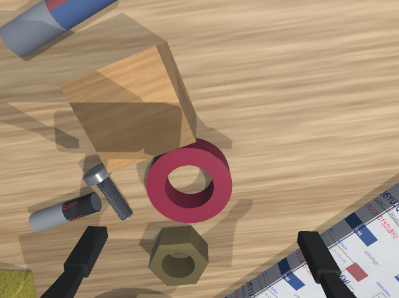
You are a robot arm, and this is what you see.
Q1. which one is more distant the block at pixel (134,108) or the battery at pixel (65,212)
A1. the battery

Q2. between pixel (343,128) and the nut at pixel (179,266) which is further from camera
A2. the nut at pixel (179,266)

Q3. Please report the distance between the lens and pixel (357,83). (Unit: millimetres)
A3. 186 millimetres

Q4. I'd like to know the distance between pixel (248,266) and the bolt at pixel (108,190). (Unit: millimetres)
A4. 129 millimetres

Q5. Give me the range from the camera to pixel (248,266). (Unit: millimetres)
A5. 242 millimetres

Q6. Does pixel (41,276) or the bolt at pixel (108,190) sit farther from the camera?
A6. pixel (41,276)

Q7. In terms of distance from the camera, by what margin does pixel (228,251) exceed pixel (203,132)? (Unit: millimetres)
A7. 37 millimetres

